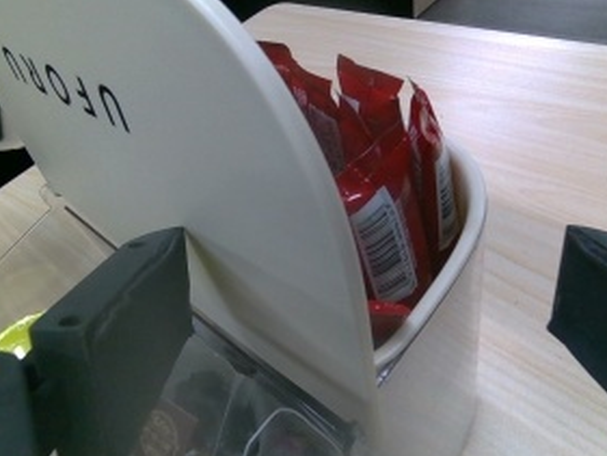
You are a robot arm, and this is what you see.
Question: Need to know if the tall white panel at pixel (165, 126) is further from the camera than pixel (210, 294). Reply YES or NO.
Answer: NO

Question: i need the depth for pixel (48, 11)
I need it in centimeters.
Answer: 8.4 centimeters

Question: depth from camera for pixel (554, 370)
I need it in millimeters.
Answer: 212 millimeters

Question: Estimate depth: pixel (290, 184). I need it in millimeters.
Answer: 71 millimeters

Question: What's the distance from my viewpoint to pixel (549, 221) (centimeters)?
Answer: 26.7 centimeters

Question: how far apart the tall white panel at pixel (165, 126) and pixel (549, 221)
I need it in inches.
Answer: 10.0 inches

